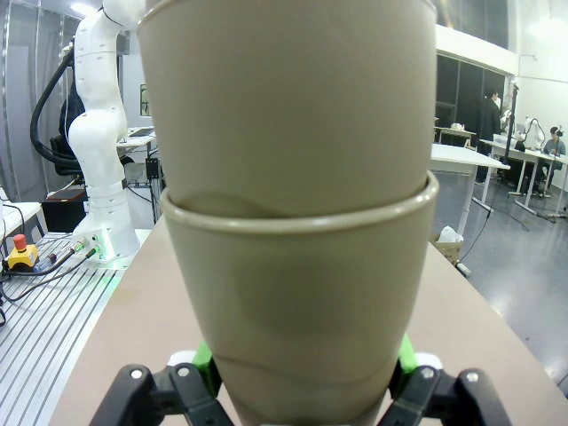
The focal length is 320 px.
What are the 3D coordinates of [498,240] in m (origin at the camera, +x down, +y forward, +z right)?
(0.190, 2.803, 2.248)

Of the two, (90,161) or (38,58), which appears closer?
(90,161)

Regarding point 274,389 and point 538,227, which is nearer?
point 274,389

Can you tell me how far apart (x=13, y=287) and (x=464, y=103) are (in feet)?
24.169

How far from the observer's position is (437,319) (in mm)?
418

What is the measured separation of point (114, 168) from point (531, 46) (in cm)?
686.7

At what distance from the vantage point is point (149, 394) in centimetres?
7.9

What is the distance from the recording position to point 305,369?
78 millimetres

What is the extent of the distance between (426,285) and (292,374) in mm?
492

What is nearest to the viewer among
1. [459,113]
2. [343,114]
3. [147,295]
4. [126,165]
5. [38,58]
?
[343,114]

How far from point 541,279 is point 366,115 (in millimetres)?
3066

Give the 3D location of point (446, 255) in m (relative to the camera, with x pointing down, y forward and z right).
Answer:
(0.250, 2.224, 1.257)

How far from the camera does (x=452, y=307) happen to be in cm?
44.1

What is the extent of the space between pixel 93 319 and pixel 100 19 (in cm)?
68.9

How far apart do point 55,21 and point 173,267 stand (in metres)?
4.763

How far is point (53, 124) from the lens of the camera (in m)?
3.738

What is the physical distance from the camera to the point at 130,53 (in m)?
4.913

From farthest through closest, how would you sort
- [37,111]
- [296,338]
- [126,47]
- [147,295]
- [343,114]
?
[126,47], [37,111], [147,295], [296,338], [343,114]

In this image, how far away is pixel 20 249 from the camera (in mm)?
668

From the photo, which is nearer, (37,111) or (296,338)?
(296,338)

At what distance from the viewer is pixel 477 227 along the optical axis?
121.93 inches

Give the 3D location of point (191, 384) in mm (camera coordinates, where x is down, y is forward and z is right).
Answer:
(48, 83, -28)

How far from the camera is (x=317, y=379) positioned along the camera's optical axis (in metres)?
0.079
